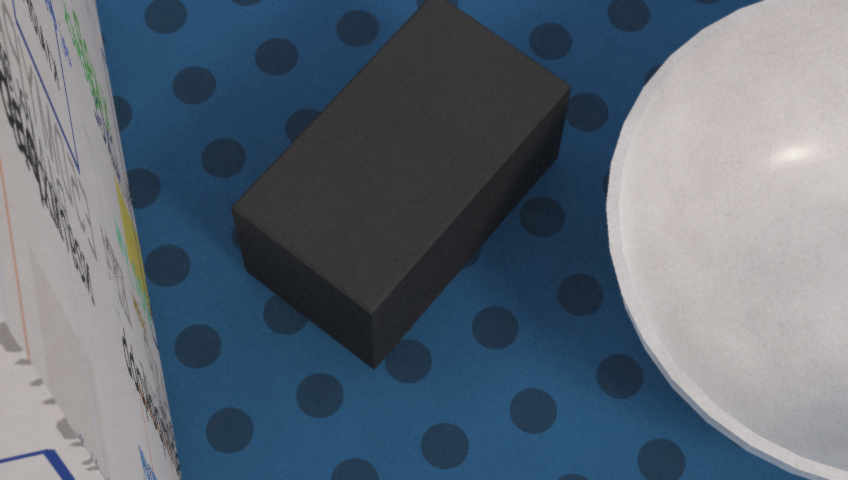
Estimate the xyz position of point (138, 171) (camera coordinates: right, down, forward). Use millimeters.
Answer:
(-79, -19, 443)

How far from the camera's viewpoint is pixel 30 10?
287 mm

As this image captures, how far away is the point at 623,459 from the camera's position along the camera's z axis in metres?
0.411

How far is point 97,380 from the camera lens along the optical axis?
269 mm

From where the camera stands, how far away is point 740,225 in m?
0.433

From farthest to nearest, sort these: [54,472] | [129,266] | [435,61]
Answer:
[435,61] > [129,266] > [54,472]

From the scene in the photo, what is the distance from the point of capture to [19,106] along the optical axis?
0.244m

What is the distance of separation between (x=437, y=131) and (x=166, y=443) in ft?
0.332

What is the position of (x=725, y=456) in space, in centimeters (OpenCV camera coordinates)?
(7.7, 5.5, 41.2)

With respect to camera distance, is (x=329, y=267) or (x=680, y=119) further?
(x=680, y=119)

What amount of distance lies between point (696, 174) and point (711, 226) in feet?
0.049

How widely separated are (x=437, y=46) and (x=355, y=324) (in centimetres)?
7.4

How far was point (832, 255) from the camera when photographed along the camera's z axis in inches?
16.94

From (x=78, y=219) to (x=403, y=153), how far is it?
0.122 metres

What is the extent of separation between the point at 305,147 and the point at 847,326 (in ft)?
0.490

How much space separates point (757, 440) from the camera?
14.27 inches

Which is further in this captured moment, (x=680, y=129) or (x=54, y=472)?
(x=680, y=129)

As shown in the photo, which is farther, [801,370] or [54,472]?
[801,370]

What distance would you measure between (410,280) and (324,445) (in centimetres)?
5.1

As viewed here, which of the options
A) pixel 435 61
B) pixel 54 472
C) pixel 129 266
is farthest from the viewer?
pixel 435 61

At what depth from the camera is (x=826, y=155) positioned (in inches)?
17.25

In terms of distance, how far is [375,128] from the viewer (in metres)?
0.402

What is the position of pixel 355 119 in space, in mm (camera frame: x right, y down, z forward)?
(-17, -30, 403)
